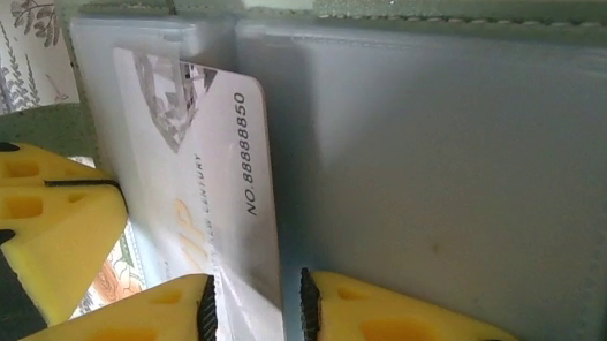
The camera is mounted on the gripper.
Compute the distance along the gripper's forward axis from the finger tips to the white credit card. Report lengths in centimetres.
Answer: around 1.5 centimetres
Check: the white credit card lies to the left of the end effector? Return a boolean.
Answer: true
